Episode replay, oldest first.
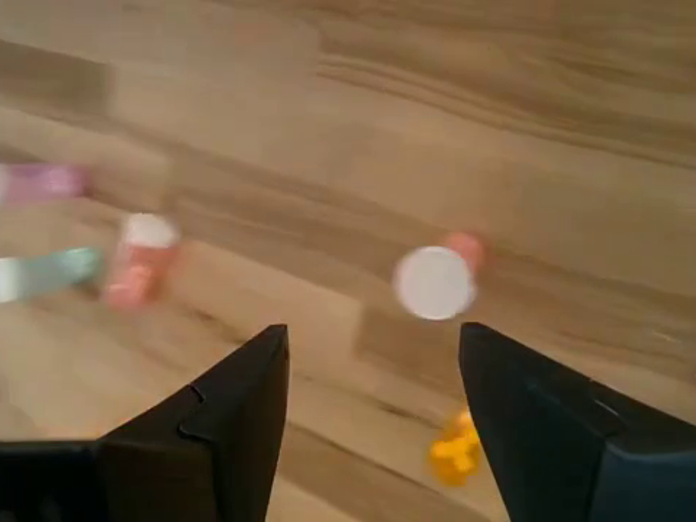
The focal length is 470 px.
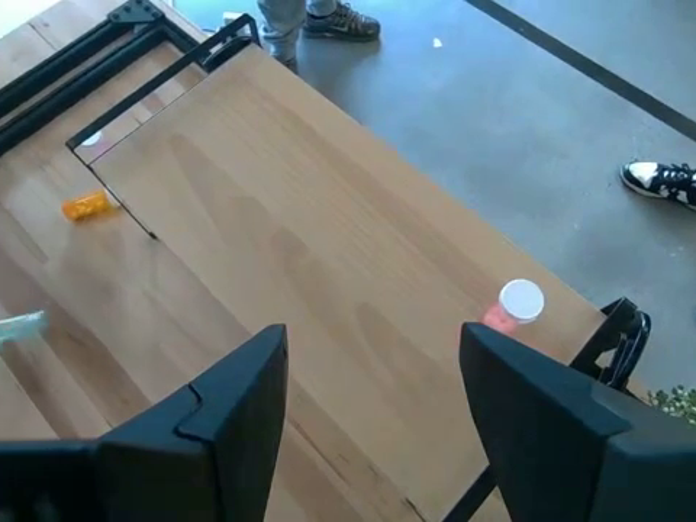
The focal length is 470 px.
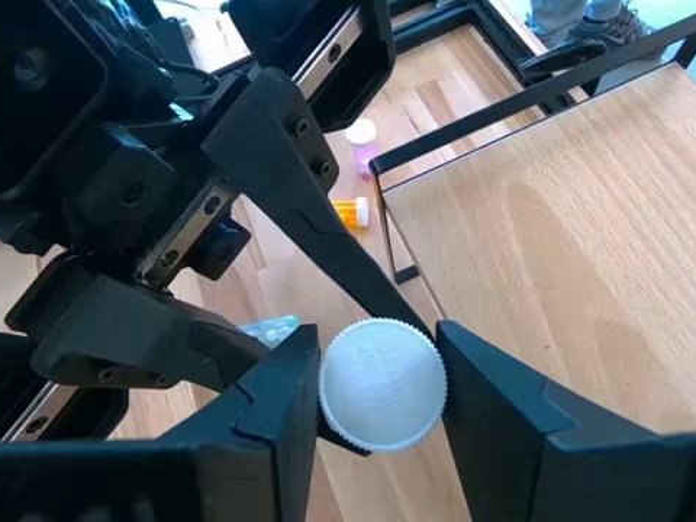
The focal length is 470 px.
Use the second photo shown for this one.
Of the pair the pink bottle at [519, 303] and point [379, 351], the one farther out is point [379, 351].
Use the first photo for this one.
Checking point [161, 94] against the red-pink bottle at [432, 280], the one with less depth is the red-pink bottle at [432, 280].
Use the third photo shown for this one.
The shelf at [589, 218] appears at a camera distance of 25.2 centimeters.
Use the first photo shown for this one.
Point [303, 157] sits 24.7 centimeters from the camera.
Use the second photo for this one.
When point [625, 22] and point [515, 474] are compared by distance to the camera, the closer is point [515, 474].
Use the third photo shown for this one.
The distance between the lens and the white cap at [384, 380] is 9.4 centimeters.
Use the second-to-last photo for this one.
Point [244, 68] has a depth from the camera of 44.0 centimeters.
